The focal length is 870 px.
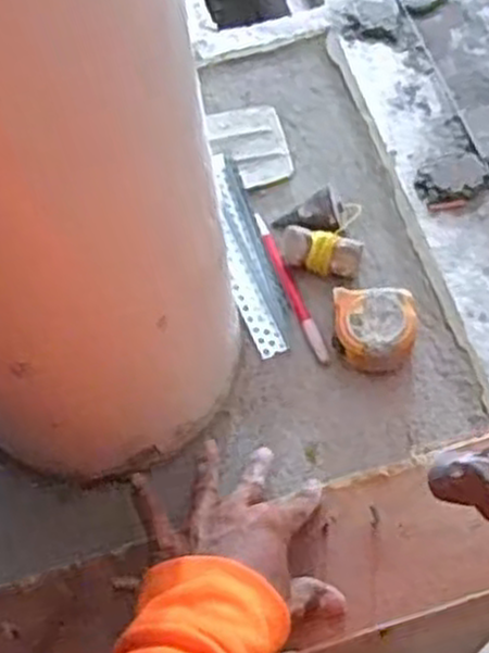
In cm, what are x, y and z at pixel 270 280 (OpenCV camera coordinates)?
(2.2, -3.6, 70.2)

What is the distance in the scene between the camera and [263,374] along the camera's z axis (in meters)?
0.674

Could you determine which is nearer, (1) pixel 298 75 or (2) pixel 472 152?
(1) pixel 298 75

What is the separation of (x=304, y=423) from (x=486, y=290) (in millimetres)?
1076

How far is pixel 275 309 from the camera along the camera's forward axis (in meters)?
0.695

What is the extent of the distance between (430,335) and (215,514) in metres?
0.242

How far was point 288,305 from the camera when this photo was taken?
697mm

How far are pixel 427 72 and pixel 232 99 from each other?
3.852ft

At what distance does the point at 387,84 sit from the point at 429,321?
1291 millimetres

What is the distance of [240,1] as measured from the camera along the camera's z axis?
250.2 centimetres

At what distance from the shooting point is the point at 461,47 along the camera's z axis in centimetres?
189.7

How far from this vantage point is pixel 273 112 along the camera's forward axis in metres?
0.787

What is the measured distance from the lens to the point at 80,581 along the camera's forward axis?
1.970ft

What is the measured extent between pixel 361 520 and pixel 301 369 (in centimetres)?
13.4

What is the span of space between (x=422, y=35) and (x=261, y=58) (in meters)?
1.192

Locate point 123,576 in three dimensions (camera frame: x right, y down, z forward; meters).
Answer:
(-0.083, 0.173, 0.605)

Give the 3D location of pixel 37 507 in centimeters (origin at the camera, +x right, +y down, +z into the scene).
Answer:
(-16.3, 14.5, 70.1)

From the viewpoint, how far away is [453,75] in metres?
1.855

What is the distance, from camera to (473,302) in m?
1.633
